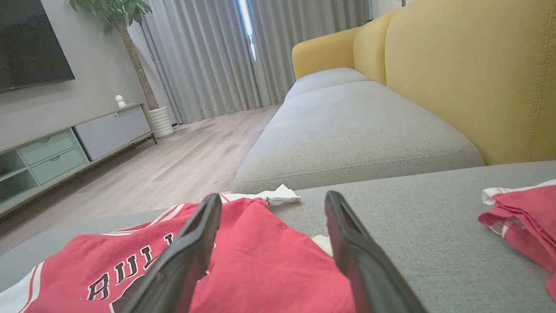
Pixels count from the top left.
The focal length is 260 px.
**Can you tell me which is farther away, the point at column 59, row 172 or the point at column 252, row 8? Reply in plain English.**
Of the point at column 59, row 172 and the point at column 252, row 8, the one farther from the camera is the point at column 252, row 8.

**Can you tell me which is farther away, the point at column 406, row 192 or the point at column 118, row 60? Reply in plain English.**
Of the point at column 406, row 192 and the point at column 118, row 60, the one farther from the camera is the point at column 118, row 60.

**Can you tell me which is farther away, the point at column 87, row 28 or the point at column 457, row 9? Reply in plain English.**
Of the point at column 87, row 28 and the point at column 457, row 9, the one farther from the camera is the point at column 87, row 28.

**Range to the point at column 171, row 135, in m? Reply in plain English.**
The depth at the point at column 171, row 135 is 3.33 meters.

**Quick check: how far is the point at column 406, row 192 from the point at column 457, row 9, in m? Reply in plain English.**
Measured point to point, the point at column 406, row 192 and the point at column 457, row 9 are 0.57 meters apart.

